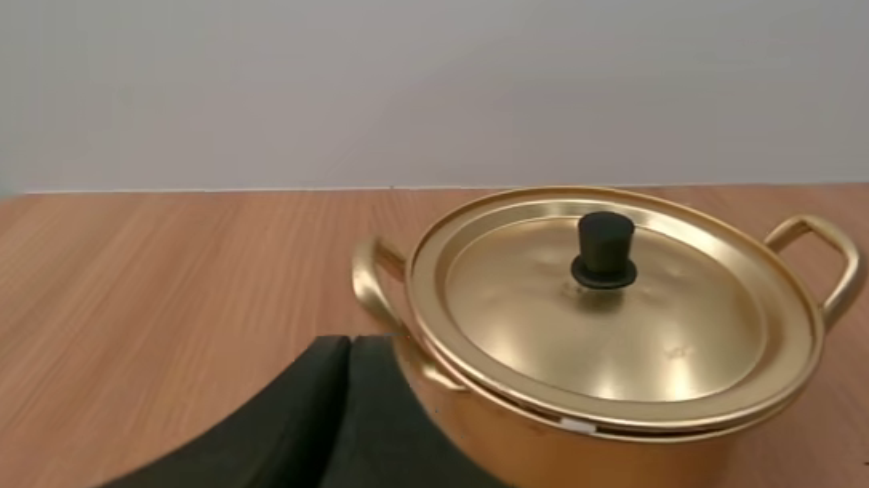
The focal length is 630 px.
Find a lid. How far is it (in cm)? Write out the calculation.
Location: (618, 311)
Endpoints: (412, 257), (816, 361)
Apparent size = sqrt((816 - 412)^2 + (361 - 257)^2) = 417 px
Actual size ≈ 16.4 cm
Depth = focal length * actual size / apparent size = 630 * 16.4 / 417 = 24.8 cm
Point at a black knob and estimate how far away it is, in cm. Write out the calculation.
Location: (604, 268)
Endpoints: (604, 212), (604, 288)
Apparent size = 288 - 212 = 76 px
Actual size ≈ 3.2 cm
Depth = focal length * actual size / apparent size = 630 * 3.2 / 76 = 26.5 cm
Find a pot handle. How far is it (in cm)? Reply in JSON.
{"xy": [796, 228], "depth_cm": 28.3}
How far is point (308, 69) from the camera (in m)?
0.46
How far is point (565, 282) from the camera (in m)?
0.26
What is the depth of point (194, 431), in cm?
29.0
